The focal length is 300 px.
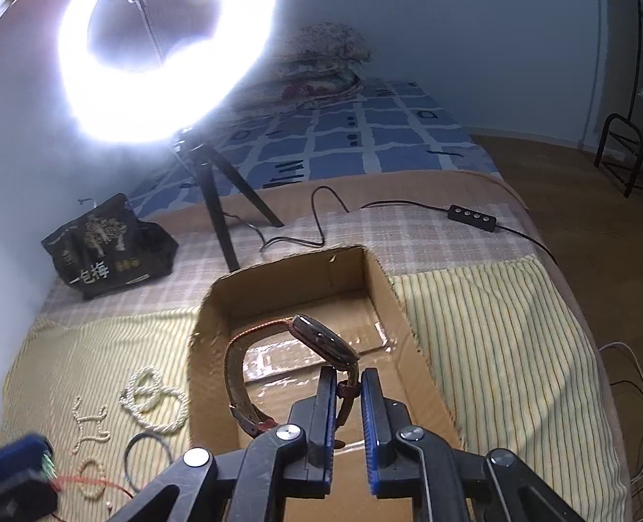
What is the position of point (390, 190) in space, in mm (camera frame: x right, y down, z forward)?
(111, -116, 467)

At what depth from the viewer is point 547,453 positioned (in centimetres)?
15.8

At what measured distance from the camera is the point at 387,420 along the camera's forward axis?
8.1 centimetres

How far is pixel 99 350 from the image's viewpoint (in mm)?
331

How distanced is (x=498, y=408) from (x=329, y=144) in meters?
0.661

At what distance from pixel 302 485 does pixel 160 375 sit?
305 mm

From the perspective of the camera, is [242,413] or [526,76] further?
[526,76]

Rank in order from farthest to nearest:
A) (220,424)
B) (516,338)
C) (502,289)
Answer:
1. (502,289)
2. (516,338)
3. (220,424)

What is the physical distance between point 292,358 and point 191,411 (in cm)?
11.2

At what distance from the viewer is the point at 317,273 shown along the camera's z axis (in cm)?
30.2

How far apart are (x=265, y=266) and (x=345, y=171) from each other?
349 millimetres

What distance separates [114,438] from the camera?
0.774ft

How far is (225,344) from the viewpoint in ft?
0.927

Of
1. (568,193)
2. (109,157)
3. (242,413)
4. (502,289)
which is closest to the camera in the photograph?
(242,413)

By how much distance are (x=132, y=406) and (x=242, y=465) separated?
29.8 centimetres

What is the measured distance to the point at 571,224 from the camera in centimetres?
82.9

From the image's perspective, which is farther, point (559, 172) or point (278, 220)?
point (559, 172)

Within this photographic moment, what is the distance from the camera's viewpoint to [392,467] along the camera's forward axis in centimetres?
6.2

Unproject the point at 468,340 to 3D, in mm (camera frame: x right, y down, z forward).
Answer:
(141, 73, 253)

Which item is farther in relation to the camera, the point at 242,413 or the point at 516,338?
the point at 516,338

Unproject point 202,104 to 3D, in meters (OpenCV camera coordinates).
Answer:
(-0.133, -0.176, 0.279)

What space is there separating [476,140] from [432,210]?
1.332 meters

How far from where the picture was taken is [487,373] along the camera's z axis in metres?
0.225
